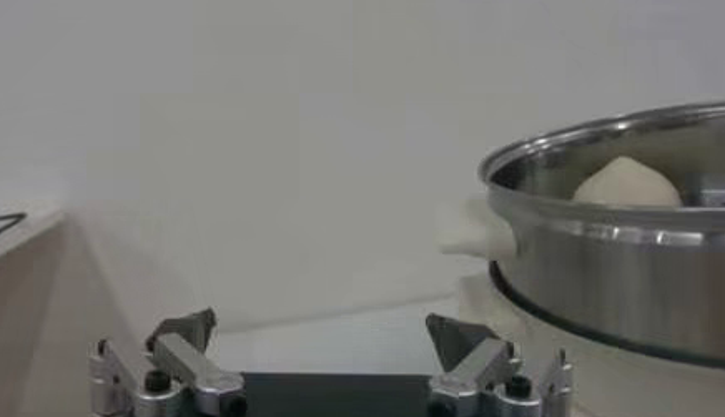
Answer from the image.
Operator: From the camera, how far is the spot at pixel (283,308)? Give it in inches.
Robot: The spot at pixel (283,308) sits about 27.9 in away.
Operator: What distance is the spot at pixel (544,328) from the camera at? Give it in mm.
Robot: It's 317 mm away.
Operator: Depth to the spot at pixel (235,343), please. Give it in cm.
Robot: That's 67.4 cm.
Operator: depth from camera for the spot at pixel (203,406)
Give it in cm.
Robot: It's 14.8 cm away.
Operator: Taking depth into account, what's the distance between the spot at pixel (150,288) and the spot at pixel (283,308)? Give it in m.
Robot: They're about 0.177 m apart.
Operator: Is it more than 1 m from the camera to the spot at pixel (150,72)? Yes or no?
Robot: no
